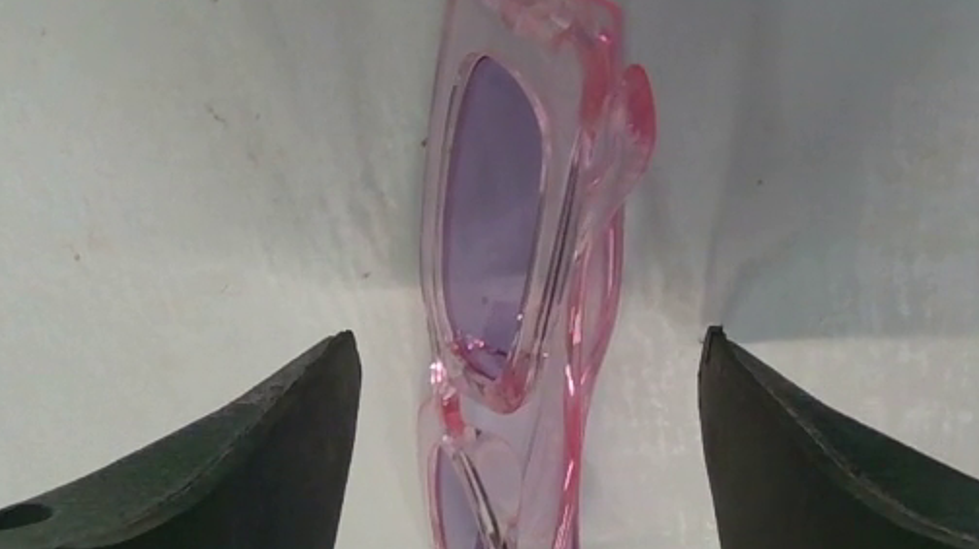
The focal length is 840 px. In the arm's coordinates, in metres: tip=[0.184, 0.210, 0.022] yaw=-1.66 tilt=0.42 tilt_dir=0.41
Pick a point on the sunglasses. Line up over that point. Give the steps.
Sunglasses: at (519, 227)
Going straight down, the gripper lands at: (539, 326)
Offset right in the image ~ -0.004 m
Offset up in the image ~ 0.021 m
Image right, in the arm's axes = (cos(yaw), sin(yaw)) = (cos(-1.66), sin(-1.66)) = (-0.089, -0.996)
Image up, in the arm's axes = (-sin(yaw), cos(yaw)) = (0.996, -0.089)
Move = offset right * image right + offset up * image up = -0.004 * (-0.089, -0.996) + 0.021 * (0.996, -0.089) = (0.021, 0.002) m
Goal = tip + move = (0.184, 0.210) + (0.021, 0.002) = (0.205, 0.212) m
Length of the move = sqrt(0.021**2 + 0.002**2) = 0.021 m
Already lined up (within 0.02 m)? 0.021 >= 0.02, so no
